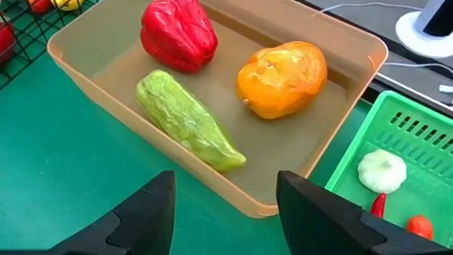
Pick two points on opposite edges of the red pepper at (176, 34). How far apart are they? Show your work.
Real span: about 7.2 cm
Opposite edges: (146, 50), (208, 19)
Span in the image = sqrt((208 - 146)^2 + (50 - 19)^2) = 69 px
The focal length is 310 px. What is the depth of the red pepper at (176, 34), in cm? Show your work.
Distance from the camera = focal length * real span / span in the image = 310 * 7.2 / 69 = 32.3 cm
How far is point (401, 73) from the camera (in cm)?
136.8
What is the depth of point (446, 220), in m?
0.249
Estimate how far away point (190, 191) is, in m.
0.276
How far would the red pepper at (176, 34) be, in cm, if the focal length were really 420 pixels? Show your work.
Distance from the camera = focal length * real span / span in the image = 420 * 7.2 / 69 = 43.8 cm
